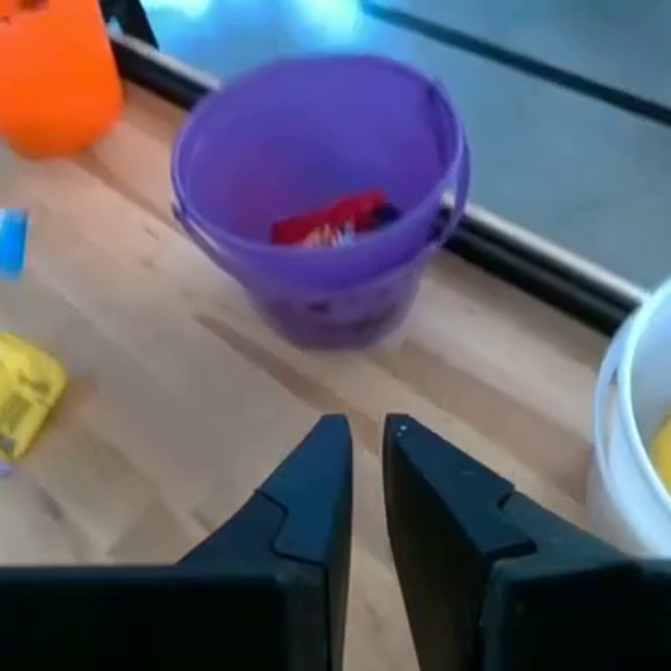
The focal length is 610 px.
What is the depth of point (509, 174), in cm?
156.9
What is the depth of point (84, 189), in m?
0.472
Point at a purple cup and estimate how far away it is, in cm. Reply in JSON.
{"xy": [323, 187], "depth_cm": 40.0}
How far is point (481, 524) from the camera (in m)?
0.066
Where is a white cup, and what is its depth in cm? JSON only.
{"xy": [666, 373], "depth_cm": 27.1}
